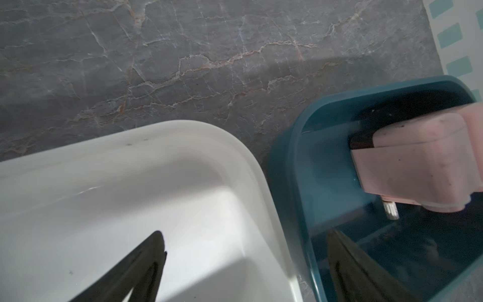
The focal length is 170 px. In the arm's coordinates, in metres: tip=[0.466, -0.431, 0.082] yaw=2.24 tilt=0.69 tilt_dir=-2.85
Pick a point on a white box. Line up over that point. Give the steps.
White box: at (131, 136)
Spot straight below the gripper: (223, 217)
Error right in the picture ~ -0.060 m
Error up in the picture ~ 0.053 m
Picture right, in the arm's axes = (cos(yaw), sin(yaw)) = (cos(2.24), sin(2.24)) = (-0.620, 0.784)
Picture up, in the arm's axes = (-sin(yaw), cos(yaw)) = (-0.784, -0.620)
Move = error right * picture right + error up * picture up = -0.060 * (-0.620, 0.784) + 0.053 * (-0.784, -0.620) = (-0.004, -0.080) m
Goal = tip + move = (0.466, -0.431) + (-0.004, -0.080) = (0.462, -0.511) m
Distance to move = sqrt((-0.004)**2 + (-0.080)**2) = 0.080 m
Lined up before the move (within 0.02 m)? 0.080 >= 0.02, so no
